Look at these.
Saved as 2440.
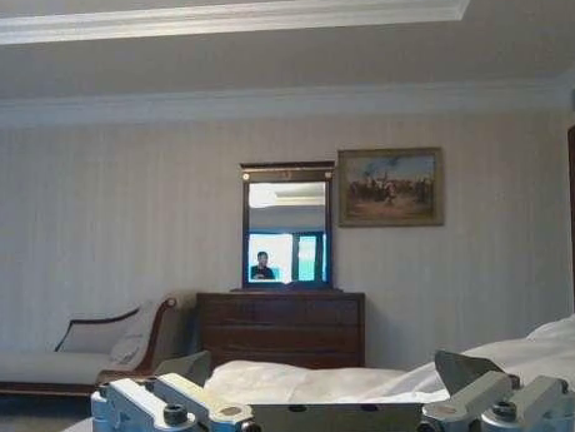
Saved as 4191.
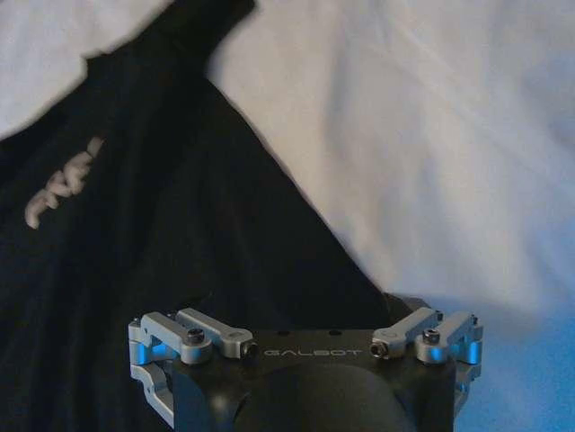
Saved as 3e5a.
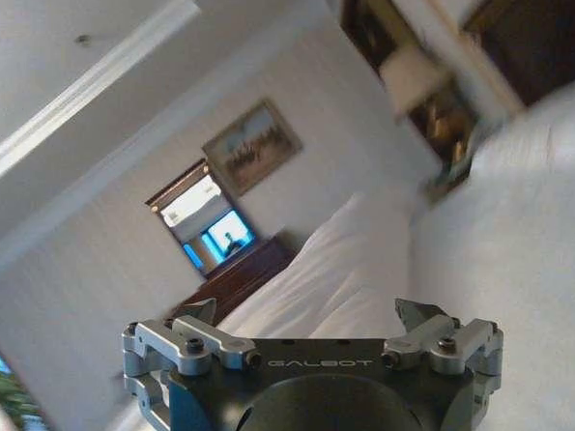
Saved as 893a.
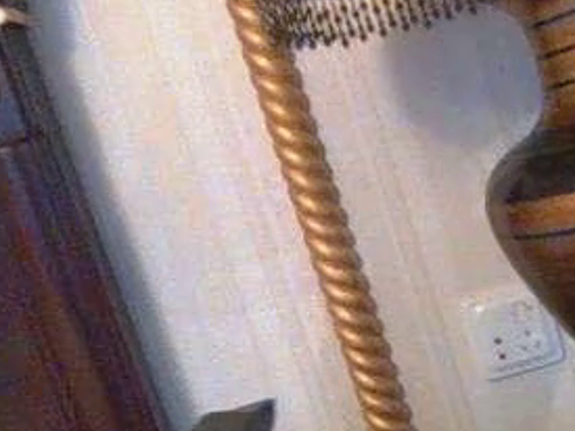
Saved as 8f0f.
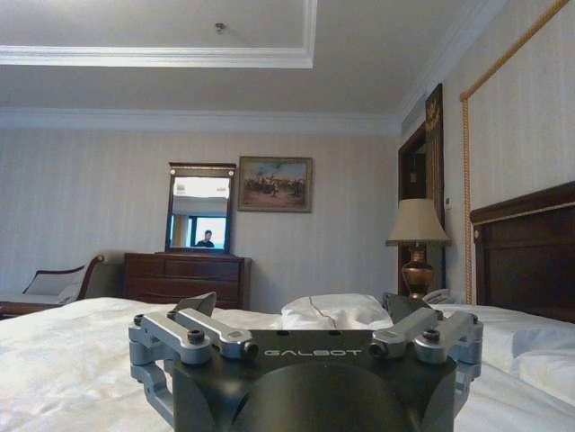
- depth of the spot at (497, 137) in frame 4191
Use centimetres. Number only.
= 22
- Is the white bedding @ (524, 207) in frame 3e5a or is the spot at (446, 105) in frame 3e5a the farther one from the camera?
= spot at (446, 105) in frame 3e5a
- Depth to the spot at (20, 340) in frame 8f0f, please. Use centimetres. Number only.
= 92
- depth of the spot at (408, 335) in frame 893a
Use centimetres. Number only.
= 79
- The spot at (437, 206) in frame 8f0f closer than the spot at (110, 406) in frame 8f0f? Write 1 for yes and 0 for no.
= 0
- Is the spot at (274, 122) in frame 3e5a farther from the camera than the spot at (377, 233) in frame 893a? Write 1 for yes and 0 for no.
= 1
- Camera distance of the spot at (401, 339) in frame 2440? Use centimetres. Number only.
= 361
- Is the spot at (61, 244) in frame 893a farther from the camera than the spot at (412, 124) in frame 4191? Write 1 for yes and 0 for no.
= 1
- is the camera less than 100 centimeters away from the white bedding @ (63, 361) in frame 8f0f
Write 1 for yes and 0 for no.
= 1
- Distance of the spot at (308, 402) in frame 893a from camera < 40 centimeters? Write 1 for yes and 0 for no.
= 0
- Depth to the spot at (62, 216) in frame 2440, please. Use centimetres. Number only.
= 405
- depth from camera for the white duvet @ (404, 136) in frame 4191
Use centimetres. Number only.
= 25
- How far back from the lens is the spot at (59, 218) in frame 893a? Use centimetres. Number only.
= 76
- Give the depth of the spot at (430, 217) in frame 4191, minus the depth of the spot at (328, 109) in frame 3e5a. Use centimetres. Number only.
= -332
